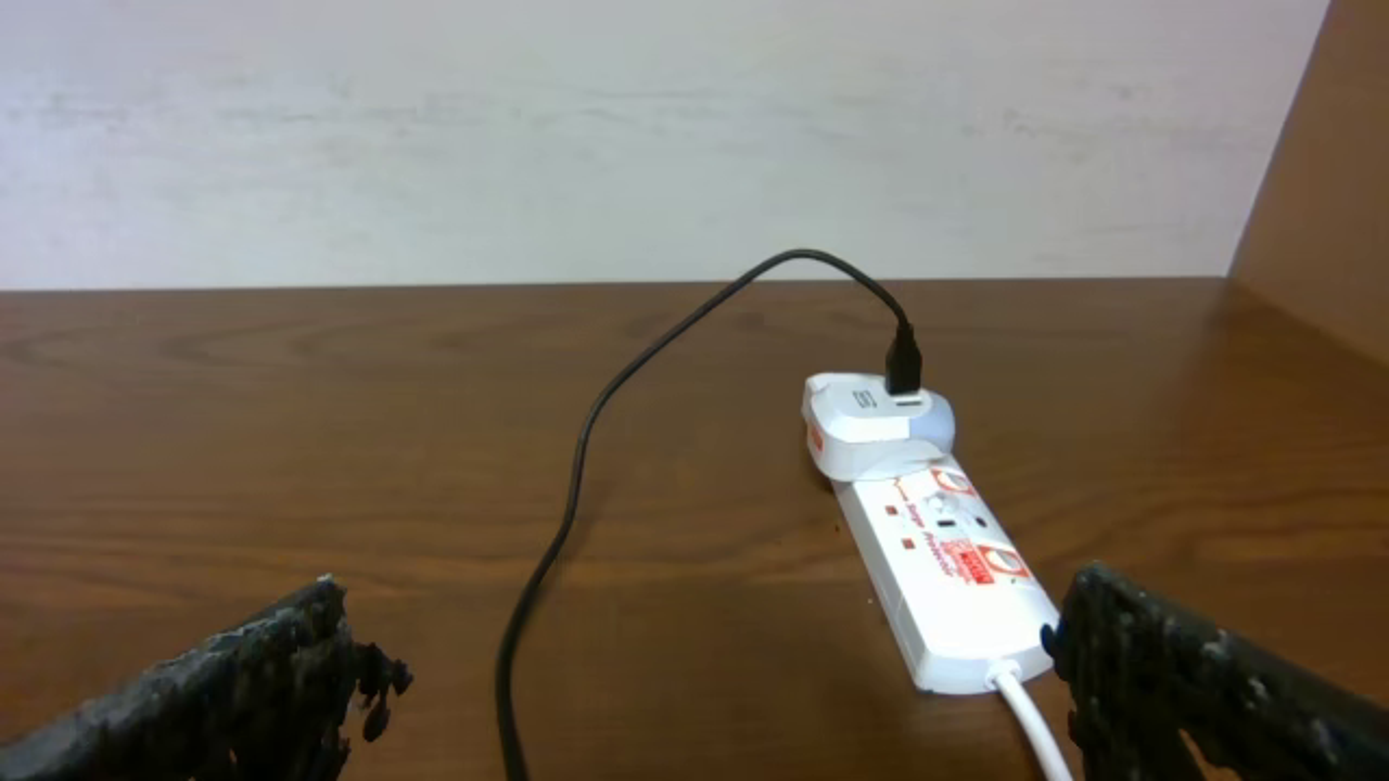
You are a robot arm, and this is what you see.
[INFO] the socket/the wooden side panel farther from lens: wooden side panel
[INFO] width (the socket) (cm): 6.5
